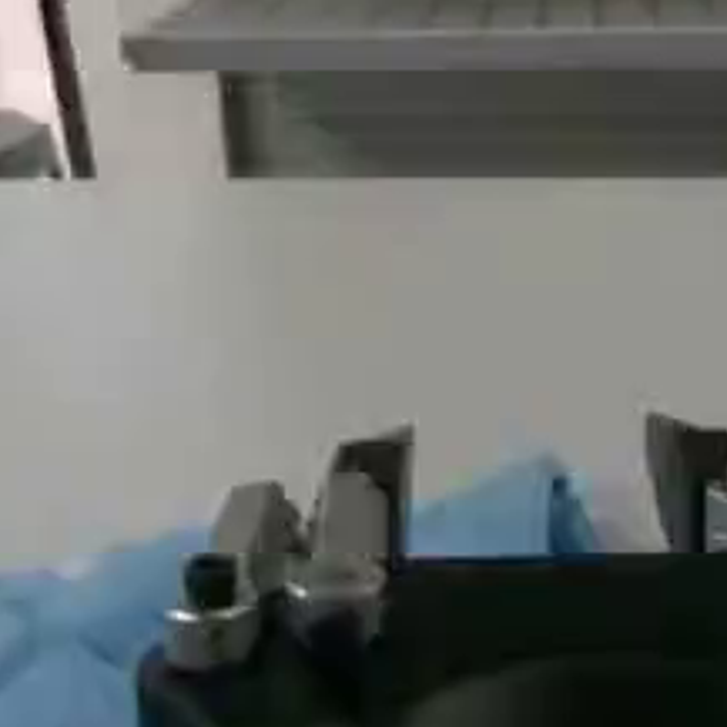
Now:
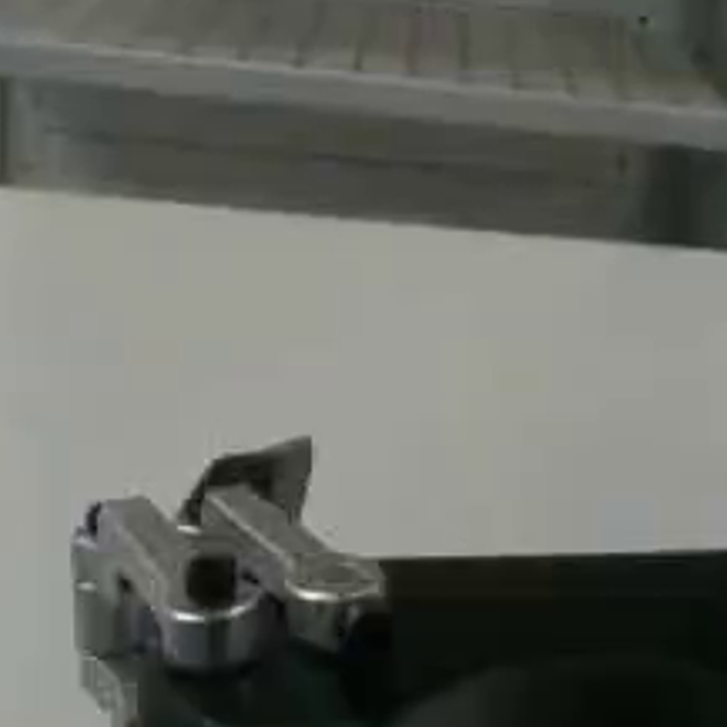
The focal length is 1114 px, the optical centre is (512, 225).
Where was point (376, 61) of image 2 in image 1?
[616, 14]
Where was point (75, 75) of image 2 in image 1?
[322, 62]
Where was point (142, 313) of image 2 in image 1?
[442, 298]
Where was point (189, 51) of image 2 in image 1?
[429, 25]
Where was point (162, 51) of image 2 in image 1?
[403, 28]
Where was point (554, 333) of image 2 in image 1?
out of view
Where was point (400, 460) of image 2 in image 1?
out of view
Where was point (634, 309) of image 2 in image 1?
out of view
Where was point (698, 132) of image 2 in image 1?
out of view
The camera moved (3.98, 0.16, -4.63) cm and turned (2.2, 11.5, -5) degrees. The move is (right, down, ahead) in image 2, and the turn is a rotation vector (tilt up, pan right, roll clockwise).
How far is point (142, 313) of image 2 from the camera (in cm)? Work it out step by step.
Match in image 1: (442, 298)
Lens distortion: small
Without the rotation = (442, 298) rotated by (-2.2, -11.5, 5) degrees = (203, 328)
Shift in x = 203 - 142 = 61 px
Pixels from centre = 203 - 512 = -309 px
Depth = (focal length * move right - pixels from centre * move ahead) / shift = (1114 * 3.98 - (-309) * (-4.63)) / 61 = (4433.72 - 1430.67) / 61 = 3003.05 / 61 = 49.2 cm
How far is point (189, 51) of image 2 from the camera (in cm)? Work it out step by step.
Match in image 1: (429, 25)
Lens distortion: small
Without the rotation = (429, 25) rotated by (-2.2, -11.5, 5) degrees = (216, 46)
Shift in x = 216 - 189 = 27 px
Pixels from centre = 216 - 512 = -296 px
Depth = (focal length * move right - pixels from centre * move ahead) / shift = (1114 * 3.98 - (-296) * (-4.63)) / 27 = (4433.72 - 1370.48) / 27 = 3063.24 / 27 = 113.5 cm
